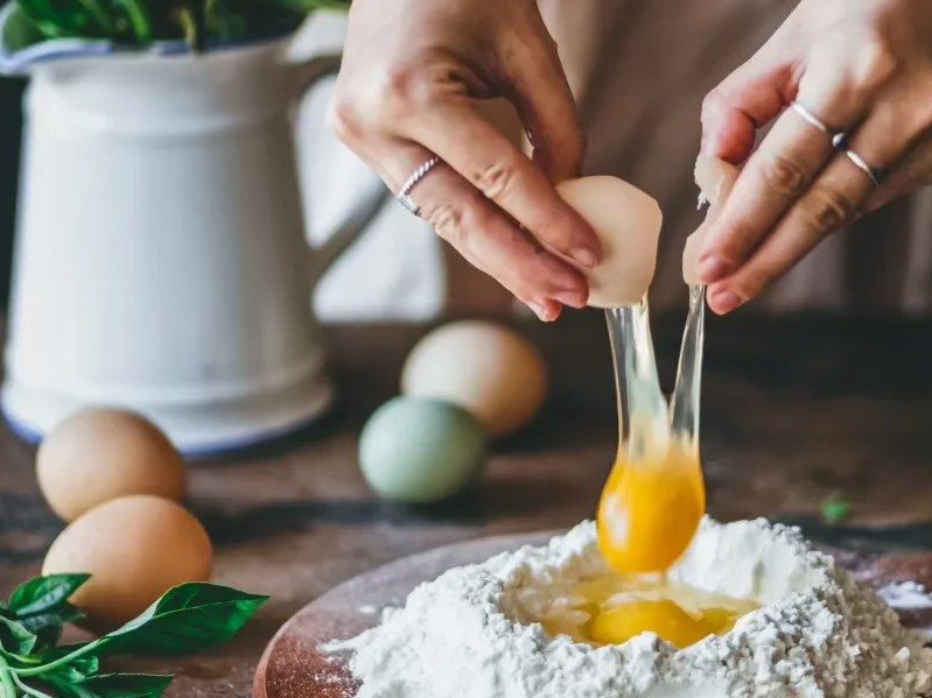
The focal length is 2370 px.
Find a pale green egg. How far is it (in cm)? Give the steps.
Pixel: (420, 450)
Edge pixels: (359, 453), (484, 444)
Span in pixels = sqrt((484 - 359)**2 + (453 - 444)**2) = 125 px
Real span ~ 4.8 cm
Distance from the camera = focal length * real span / span in pixels = 2370 * 4.8 / 125 = 91.0 cm
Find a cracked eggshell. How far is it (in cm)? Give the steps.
Pixel: (617, 235)
Edge pixels: (603, 176), (630, 304)
Span in pixels = sqrt((630 - 603)**2 + (304 - 176)**2) = 131 px
Real span ~ 4.2 cm
Distance from the camera = focal length * real span / span in pixels = 2370 * 4.2 / 131 = 76.0 cm
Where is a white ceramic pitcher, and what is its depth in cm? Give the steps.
Pixel: (162, 241)
Edge pixels: (133, 53), (196, 451)
Span in pixels = sqrt((196 - 133)**2 + (451 - 53)**2) = 403 px
Real span ~ 15.9 cm
Distance from the camera = focal length * real span / span in pixels = 2370 * 15.9 / 403 = 93.5 cm
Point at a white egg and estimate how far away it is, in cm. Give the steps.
Pixel: (478, 373)
Edge pixels: (408, 353), (546, 394)
Span in pixels = sqrt((546 - 408)**2 + (394 - 353)**2) = 144 px
Real span ~ 5.9 cm
Distance from the camera = focal length * real span / span in pixels = 2370 * 5.9 / 144 = 97.1 cm
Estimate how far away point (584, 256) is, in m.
0.743
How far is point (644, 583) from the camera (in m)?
0.796
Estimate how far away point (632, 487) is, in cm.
77.8
